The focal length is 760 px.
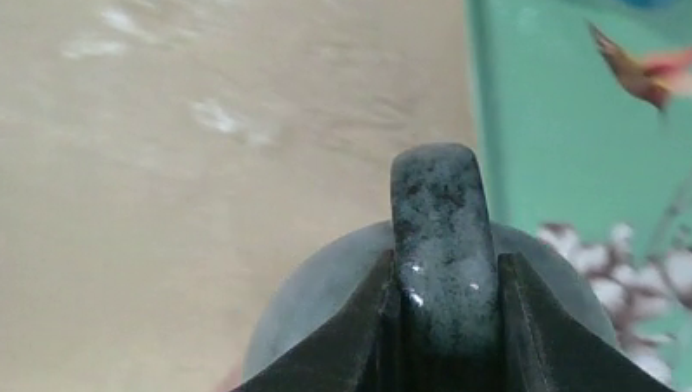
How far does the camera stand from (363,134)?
39.4 cm

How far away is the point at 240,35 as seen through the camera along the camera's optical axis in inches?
15.86

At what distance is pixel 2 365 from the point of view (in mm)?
422

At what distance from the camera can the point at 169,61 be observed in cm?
40.8

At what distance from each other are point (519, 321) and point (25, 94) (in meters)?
0.375

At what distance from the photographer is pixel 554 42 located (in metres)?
0.376

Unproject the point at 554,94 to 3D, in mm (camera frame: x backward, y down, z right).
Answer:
(-376, -52, 107)

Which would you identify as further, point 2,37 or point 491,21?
point 2,37

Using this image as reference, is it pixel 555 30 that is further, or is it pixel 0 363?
pixel 0 363

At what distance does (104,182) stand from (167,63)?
7.0cm

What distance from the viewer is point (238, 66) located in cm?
40.3

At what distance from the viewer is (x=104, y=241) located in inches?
16.28

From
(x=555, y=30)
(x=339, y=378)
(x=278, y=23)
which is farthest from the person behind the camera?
(x=278, y=23)

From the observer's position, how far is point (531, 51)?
377 millimetres

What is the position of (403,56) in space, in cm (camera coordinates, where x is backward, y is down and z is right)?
(-39.1, -7.3, 3.1)

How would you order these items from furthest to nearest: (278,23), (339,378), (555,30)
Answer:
(278,23) → (555,30) → (339,378)

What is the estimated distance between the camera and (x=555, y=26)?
0.375 metres

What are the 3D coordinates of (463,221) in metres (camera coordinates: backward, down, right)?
(-0.126, 0.004, 0.020)

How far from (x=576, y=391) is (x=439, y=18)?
33.3 centimetres

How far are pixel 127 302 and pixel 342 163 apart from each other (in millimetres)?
133

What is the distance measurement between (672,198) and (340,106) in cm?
17.8

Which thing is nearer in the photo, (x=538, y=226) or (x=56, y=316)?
(x=538, y=226)

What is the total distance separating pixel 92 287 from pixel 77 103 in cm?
9.6
